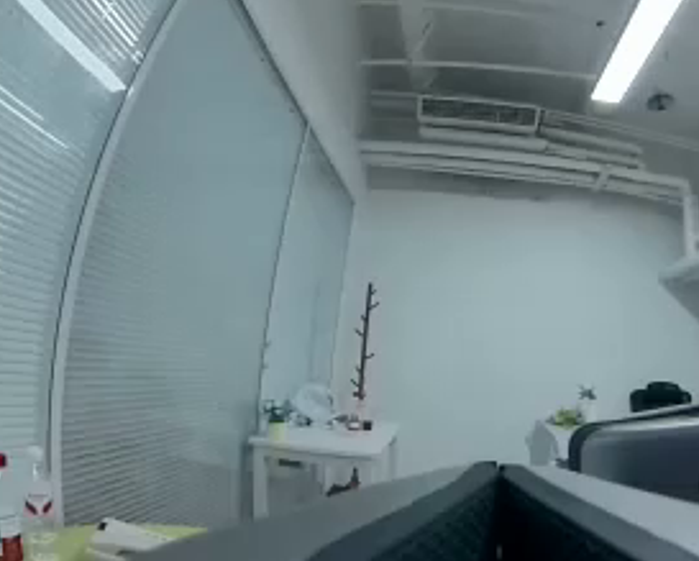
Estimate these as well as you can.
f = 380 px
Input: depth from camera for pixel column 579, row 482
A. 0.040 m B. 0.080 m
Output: B.
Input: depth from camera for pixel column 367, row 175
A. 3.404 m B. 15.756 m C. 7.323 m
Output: A.
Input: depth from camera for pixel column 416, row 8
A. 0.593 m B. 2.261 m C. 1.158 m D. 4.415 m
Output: B.
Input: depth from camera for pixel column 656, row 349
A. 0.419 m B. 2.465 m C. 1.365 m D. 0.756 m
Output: B.
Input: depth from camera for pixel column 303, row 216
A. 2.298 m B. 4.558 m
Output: A.
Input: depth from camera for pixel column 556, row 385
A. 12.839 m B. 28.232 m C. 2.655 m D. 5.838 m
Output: C.
